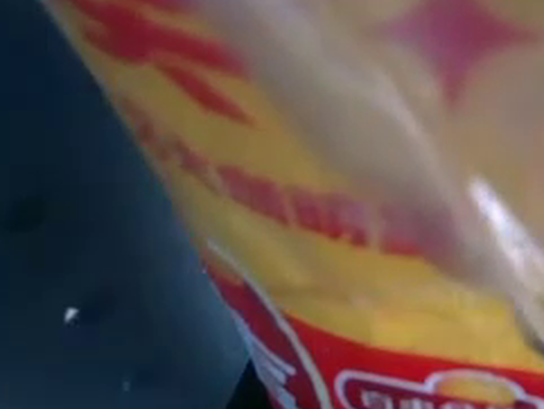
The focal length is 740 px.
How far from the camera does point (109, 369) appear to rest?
0.127 metres

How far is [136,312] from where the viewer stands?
0.416 feet

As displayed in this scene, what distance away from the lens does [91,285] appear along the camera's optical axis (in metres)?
0.117

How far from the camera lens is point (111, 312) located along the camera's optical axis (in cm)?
12.3

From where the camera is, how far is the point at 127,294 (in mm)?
124

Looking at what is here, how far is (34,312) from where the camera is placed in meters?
0.110

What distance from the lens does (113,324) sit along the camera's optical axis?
124mm

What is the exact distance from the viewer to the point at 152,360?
135mm

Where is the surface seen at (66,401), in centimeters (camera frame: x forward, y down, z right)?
(12.0, 3.0, -3.0)

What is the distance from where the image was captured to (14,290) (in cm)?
10.6
